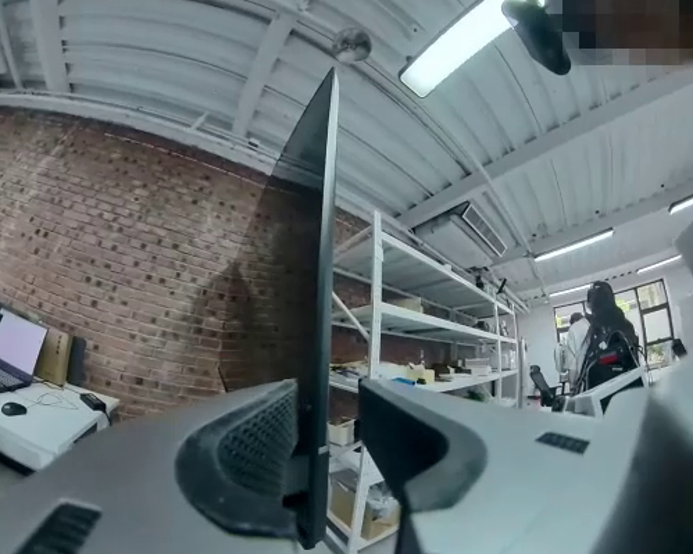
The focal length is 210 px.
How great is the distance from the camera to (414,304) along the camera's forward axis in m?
1.47

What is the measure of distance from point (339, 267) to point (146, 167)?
5.388 feet

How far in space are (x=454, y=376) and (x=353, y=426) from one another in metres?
0.91

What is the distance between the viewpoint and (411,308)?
1477 mm

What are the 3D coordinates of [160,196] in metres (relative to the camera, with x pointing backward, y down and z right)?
(-1.044, -0.551, -1.226)

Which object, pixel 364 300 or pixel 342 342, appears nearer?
pixel 342 342

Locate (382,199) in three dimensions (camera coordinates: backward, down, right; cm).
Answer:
(-229.7, -88.3, 41.6)

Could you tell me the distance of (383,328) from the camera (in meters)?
1.79

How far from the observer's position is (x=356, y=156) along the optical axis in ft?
5.88

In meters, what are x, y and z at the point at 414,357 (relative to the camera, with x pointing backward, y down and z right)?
(-2.047, 0.829, 0.711)

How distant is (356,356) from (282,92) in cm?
214.1

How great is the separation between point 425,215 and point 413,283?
2.764 ft

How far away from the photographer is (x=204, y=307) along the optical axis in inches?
42.98

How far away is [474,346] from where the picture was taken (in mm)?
2929

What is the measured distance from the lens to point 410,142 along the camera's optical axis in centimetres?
160.7

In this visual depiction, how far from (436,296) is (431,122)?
162.6 centimetres

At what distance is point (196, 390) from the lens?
931mm

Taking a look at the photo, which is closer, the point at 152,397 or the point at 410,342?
the point at 152,397

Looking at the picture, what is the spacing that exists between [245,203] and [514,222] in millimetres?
2787

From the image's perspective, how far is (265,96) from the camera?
124.5 cm

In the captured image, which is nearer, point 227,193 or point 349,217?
point 227,193

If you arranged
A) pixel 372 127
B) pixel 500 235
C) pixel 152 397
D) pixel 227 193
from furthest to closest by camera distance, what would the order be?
pixel 500 235, pixel 372 127, pixel 227 193, pixel 152 397

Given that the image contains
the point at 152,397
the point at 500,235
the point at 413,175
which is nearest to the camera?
the point at 152,397
